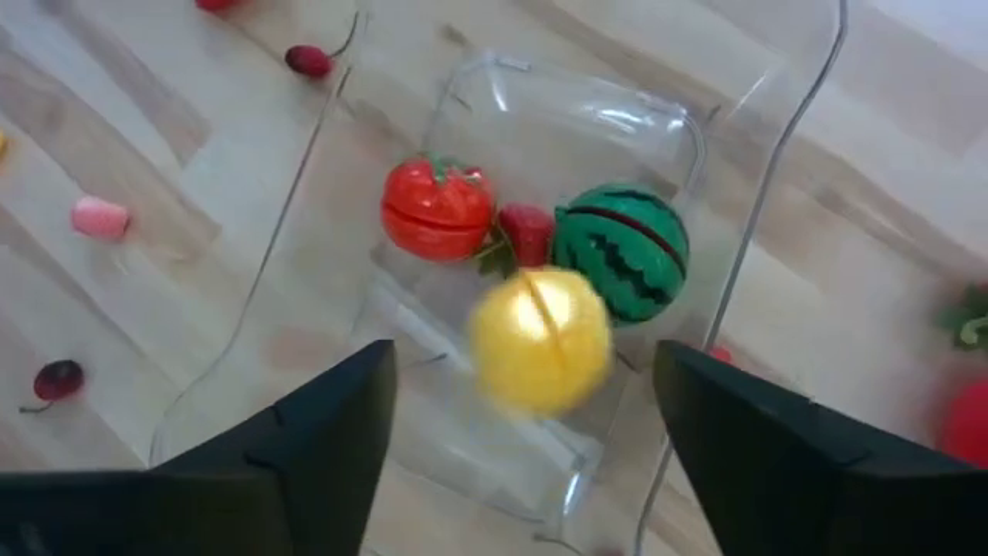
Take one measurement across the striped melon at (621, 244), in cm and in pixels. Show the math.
True size: about 5.8 cm
Edge pixels: (574, 200), (676, 296)
Apparent size = sqrt((676 - 574)^2 + (296 - 200)^2) = 140 px
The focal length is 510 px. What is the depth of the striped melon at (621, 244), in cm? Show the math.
Distance = focal length * true size / apparent size = 510 * 5.8 / 140 = 21.1 cm
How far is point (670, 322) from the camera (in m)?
0.25
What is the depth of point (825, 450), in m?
0.06
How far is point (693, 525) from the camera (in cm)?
24.2
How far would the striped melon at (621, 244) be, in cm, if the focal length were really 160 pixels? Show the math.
Distance = focal length * true size / apparent size = 160 * 5.8 / 140 = 6.6 cm
